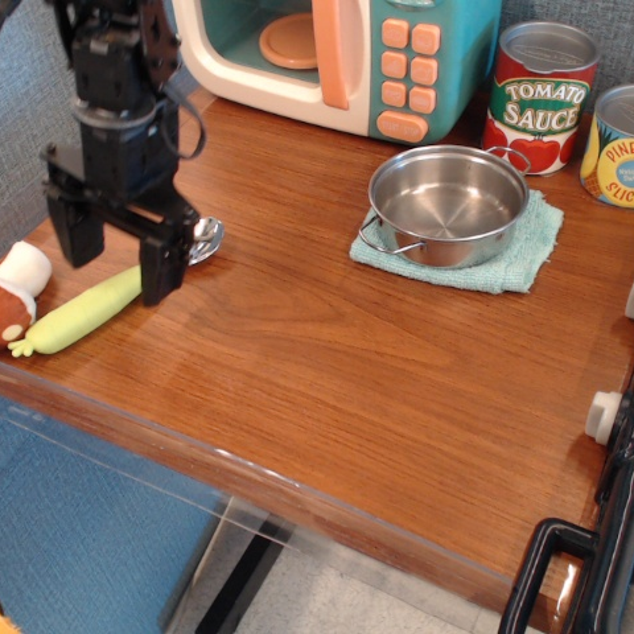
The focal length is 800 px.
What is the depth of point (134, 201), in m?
0.418
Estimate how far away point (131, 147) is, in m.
0.405
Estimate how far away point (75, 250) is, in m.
0.466
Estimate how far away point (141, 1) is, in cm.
35.2
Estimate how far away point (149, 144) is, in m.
0.418
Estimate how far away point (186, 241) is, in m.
0.426
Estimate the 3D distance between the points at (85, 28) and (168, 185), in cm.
8.7
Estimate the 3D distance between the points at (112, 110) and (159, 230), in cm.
6.7
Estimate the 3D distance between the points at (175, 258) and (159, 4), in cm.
13.1
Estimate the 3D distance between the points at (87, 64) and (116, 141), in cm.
3.9
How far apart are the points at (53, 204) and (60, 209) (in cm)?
0.5
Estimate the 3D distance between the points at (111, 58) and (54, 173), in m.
0.101
